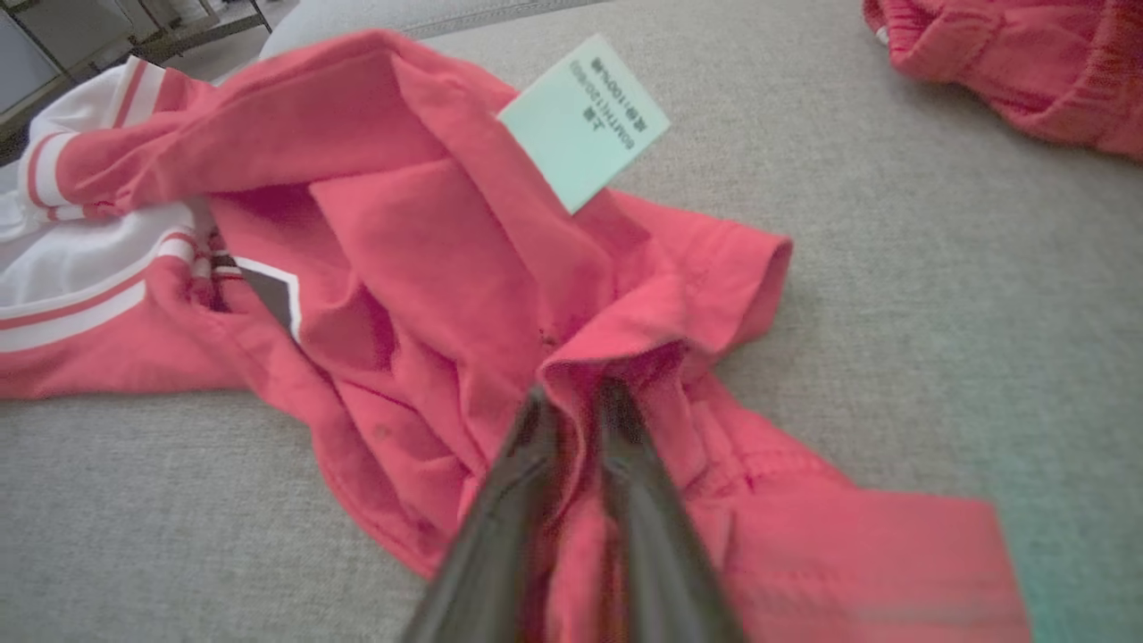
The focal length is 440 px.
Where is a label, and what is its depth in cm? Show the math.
Location: (585, 119)
Edge pixels: (534, 162), (637, 82)
Span in the image = sqrt((637 - 534)**2 + (162 - 82)**2) = 130 px
True span ~ 3.1 cm
Distance from the camera = focal length * true span / span in the image = 440 * 3.1 / 130 = 10.5 cm
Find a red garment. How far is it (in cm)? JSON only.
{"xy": [450, 293], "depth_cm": 10.4}
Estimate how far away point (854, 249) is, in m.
0.119
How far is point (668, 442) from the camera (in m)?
0.089
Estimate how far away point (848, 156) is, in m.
0.139
